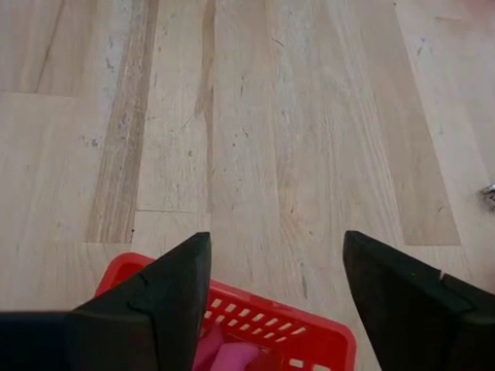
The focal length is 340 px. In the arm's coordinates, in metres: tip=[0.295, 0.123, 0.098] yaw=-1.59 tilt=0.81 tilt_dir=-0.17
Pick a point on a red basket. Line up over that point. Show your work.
Red basket: at (222, 308)
Going straight down, the gripper lands at: (234, 289)
Offset right in the image ≈ -0.011 m
Offset up in the image ≈ -0.014 m
Image right, in the arm's axes = (cos(yaw), sin(yaw)) = (cos(-1.59), sin(-1.59)) = (-0.019, -1.000)
Image up, in the arm's axes = (-sin(yaw), cos(yaw)) = (1.000, -0.019)
Move = offset right × image right + offset up × image up = -0.011 × (-0.019, -1.000) + (-0.014) × (1.000, -0.019) = (-0.014, 0.011) m
Target = tip + move = (0.295, 0.123) + (-0.014, 0.011) = (0.281, 0.134) m
Distance to move = √((-0.014)² + 0.011²) = 0.018 m
Lined up before moving (within 0.02 m)? 0.018 < 0.02, so yes
